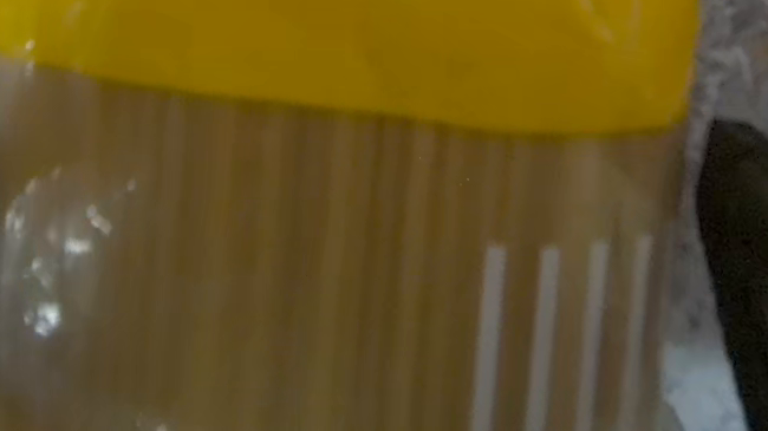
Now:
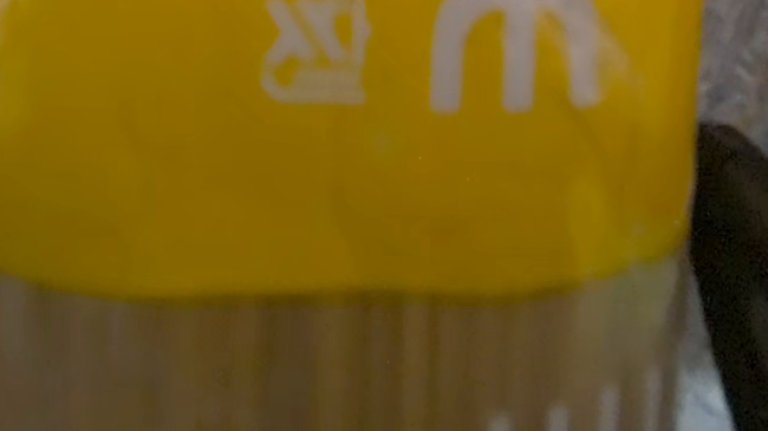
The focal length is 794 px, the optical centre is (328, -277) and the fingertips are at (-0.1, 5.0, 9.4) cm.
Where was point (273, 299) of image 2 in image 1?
[299, 108]
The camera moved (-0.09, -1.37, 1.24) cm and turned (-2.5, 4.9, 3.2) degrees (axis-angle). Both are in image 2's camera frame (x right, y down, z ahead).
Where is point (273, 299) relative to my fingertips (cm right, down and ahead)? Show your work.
Same point in image 1: (299, 108)
Lens distortion: small
Corrected for the turn = (299, 108) rotated by (2.5, -4.9, -3.2) degrees = (252, 71)
Parallax in y = 71 - 299 = -228 px
Pixels from centre = 71 - (-277) = 348 px
Depth = (focal length * move down - pixels from centre * move ahead) / parallax = (794 * (-1.37) - 348 * 1.24) / (-228) = (-1087.78 - 431.52) / (-228) = -1519.3 / (-228) = 6.7 cm
Right of the camera ≈ -0.5 cm
Down from the camera ≈ 4.6 cm
From the fingertips = (right, down, depth) - fingertips = (-0.5, 4.6, 6.7) - (-0.1, 5.0, 9.4) = (-0.4, -0.4, -2.7) cm
Between the fingers? maybe
